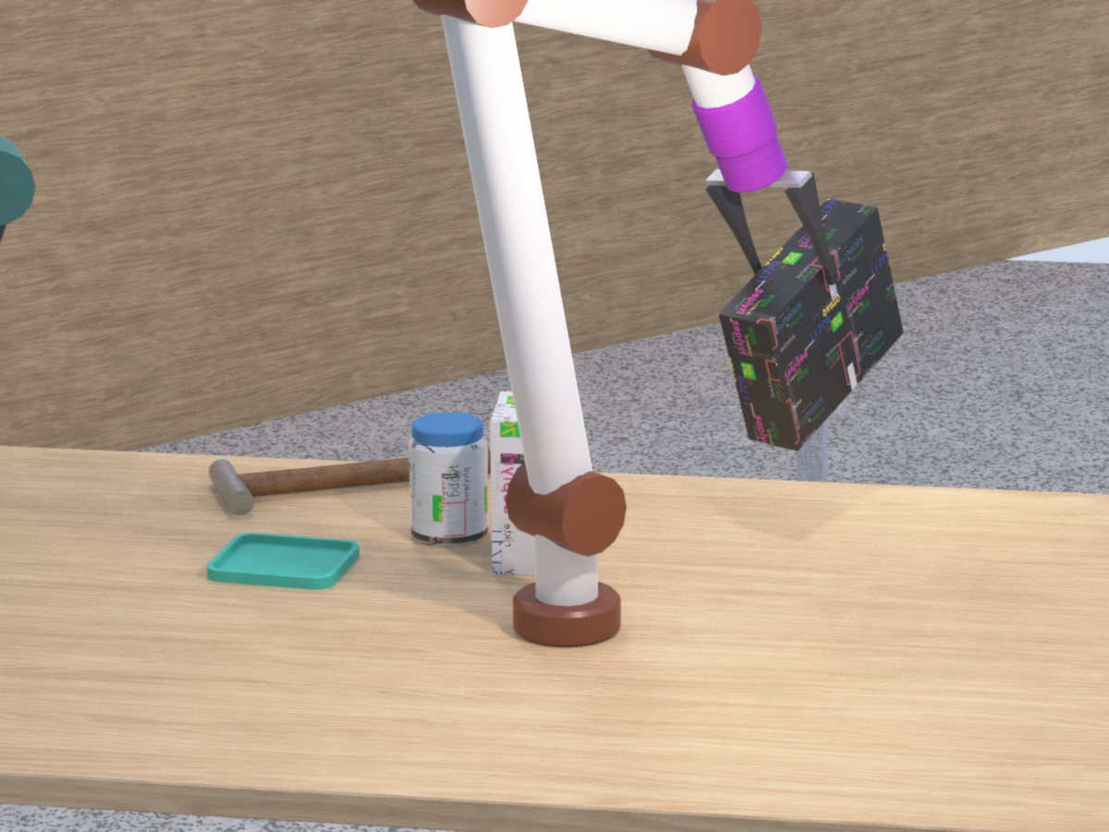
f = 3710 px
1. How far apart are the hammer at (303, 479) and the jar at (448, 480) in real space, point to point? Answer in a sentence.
Measured in 3D, the distance from the hammer at (303, 479) to the jar at (448, 480) is 0.24 m.
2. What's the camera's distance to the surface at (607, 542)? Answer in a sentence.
In this image, the depth of the surface at (607, 542) is roughly 3.47 m.
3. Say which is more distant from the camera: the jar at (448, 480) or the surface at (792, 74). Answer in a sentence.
When the jar at (448, 480) and the surface at (792, 74) are compared by camera distance, the farther is the surface at (792, 74).
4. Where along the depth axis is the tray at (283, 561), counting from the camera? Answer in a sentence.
The tray at (283, 561) has a depth from the camera of 3.70 m.
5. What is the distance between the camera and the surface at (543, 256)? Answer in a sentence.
Measured from the camera, the surface at (543, 256) is 3.36 m away.
